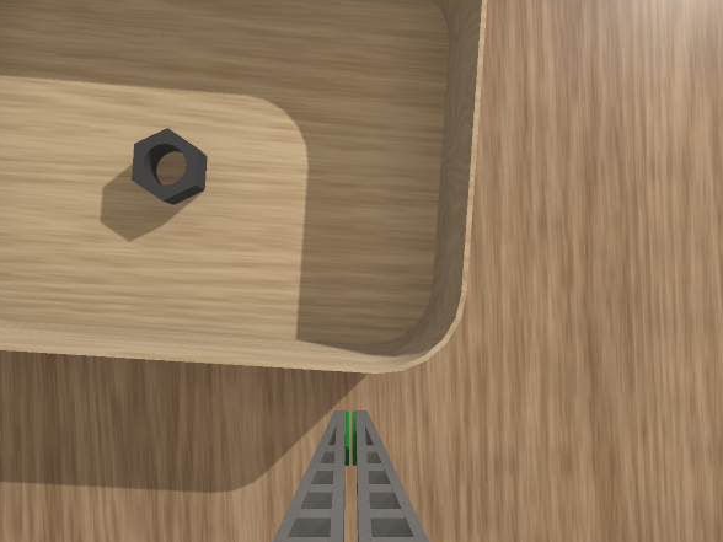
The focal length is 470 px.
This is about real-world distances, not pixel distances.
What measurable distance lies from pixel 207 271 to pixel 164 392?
71mm

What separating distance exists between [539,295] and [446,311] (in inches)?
3.08

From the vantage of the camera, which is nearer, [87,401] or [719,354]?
[87,401]

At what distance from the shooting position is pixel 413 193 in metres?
0.258

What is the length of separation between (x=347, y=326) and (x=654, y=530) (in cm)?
21.0

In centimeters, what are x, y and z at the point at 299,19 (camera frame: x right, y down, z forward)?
(-3.4, -13.7, 25.3)

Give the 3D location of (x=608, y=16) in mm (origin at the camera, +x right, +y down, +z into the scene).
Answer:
(139, -144, 266)

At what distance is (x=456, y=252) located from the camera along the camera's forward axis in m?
0.213

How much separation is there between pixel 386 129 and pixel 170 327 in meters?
0.159

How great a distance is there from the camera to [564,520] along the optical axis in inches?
10.60

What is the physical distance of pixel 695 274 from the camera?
0.272m

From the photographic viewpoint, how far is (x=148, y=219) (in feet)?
0.821

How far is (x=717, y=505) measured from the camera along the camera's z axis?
0.274 metres

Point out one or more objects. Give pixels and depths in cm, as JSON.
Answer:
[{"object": "nut", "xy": [155, 154], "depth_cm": 24.1}, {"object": "bin", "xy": [284, 134], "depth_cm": 25.4}]

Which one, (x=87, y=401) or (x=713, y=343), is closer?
(x=87, y=401)

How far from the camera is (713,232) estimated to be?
27.2 centimetres

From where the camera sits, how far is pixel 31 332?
22.0cm
